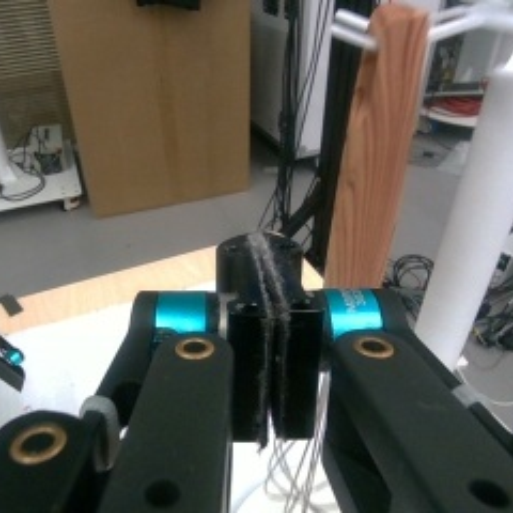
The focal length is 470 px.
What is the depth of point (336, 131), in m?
1.37
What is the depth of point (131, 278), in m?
0.72
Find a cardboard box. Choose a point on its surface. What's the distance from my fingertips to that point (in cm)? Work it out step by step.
Where the fingertips would meet: pixel (244, 282), depth ≈ 11.2 cm
Cardboard box: pixel (154, 58), depth ≈ 171.8 cm
Forward = object depth - fingertip depth = 171.8 - 11.2 = 160.6 cm
Right of the fingertips ≈ -20.6 cm
Down from the fingertips ≈ -73.5 cm
Total distance = sqrt(forward^2 + right^2 + down^2) = sqrt(160.6^2 + (-20.6)^2 + (-73.5)^2) = 177.8 cm
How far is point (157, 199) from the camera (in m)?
2.06
